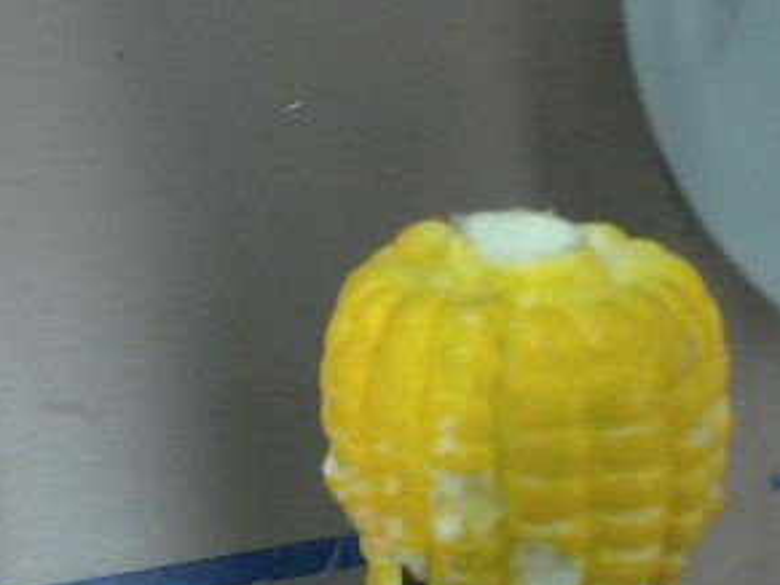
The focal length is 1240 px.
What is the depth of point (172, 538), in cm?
36.5
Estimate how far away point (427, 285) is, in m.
0.146
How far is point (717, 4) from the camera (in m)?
0.271
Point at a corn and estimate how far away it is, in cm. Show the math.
Pixel: (526, 419)
Edges: (355, 523), (706, 523)
Size in the image = 706 - 355 = 351 px
Real size ≈ 4.1 cm
Distance from the camera = focal length * real size / size in the image = 1240 * 4.1 / 351 = 14.5 cm
